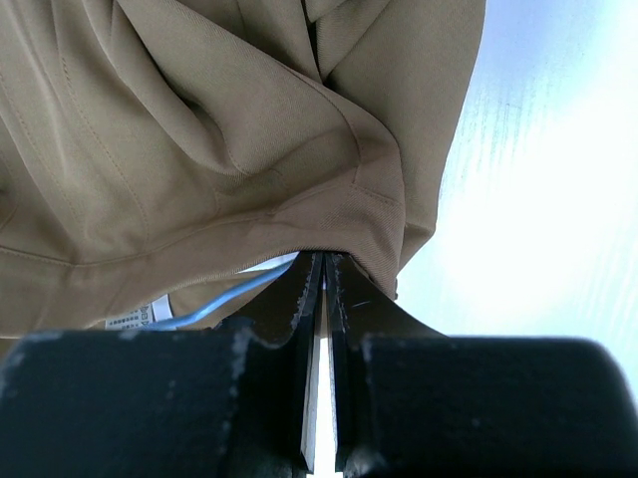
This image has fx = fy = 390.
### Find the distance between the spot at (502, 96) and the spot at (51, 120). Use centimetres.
They're about 21.5cm apart.

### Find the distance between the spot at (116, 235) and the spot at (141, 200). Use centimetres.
They're about 2.6cm apart.

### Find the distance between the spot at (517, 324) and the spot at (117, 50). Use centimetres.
They're about 24.0cm apart.

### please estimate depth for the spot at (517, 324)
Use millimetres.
215mm or so.

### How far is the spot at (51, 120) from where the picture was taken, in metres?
Maybe 0.171m.

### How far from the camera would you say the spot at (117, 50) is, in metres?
Looks like 0.155m.

